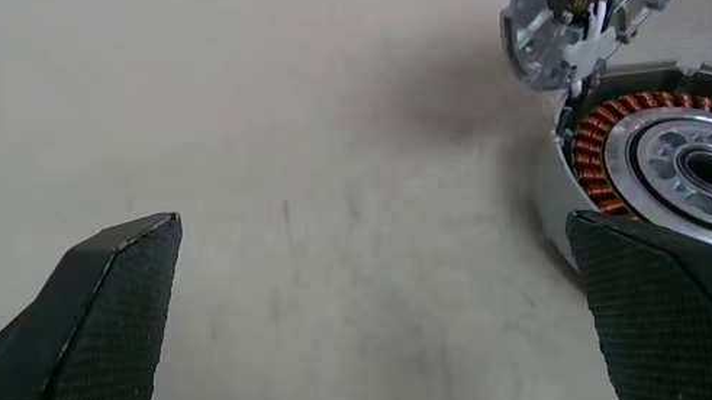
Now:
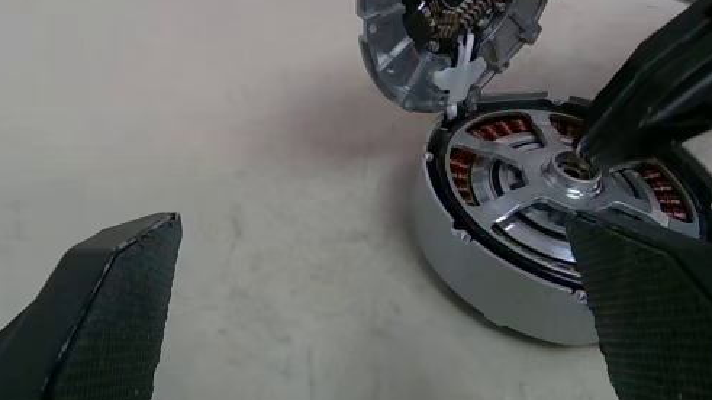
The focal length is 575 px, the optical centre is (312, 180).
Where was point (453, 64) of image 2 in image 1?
[584, 36]
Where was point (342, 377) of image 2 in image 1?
[478, 371]
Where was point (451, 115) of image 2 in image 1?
[576, 92]
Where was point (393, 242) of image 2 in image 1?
[516, 227]
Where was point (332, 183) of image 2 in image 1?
[445, 164]
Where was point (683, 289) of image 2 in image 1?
on the gripper
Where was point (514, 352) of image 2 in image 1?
hidden
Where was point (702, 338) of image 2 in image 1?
on the gripper
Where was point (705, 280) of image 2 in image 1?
on the gripper
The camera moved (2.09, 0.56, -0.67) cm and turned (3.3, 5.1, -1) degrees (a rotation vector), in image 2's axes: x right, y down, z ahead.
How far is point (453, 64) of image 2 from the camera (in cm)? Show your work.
Same point in image 1: (584, 36)
Lens distortion: small
With the camera's turn undone = (584, 36) rotated by (-3.3, -5.1, 1) degrees = (523, 79)
Parallax in x = 523 − 453 = 70 px
Pixels from centre = 523 − 312 = 211 px
Depth = (focal length × move right − pixels from centre × move ahead) ÷ parallax = (575 × 2.09 − 211 × (-0.67)) ÷ 70 = (1201.75 − (-141.37)) ÷ 70 = 1343.12 ÷ 70 = 19.2 cm
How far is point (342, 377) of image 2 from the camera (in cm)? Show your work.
Same point in image 1: (478, 371)
Lens distortion: small
With the camera's turn undone = (478, 371) rotated by (-3.3, -5.1, 1) degrees = (423, 406)
Parallax in x = 423 − 342 = 81 px
Pixels from centre = 423 − 312 = 111 px
Depth = (focal length × move right − pixels from centre × move ahead) ÷ parallax = (575 × 2.09 − 111 × (-0.67)) ÷ 81 = (1201.75 − (-74.37)) ÷ 81 = 1276.12 ÷ 81 = 15.8 cm
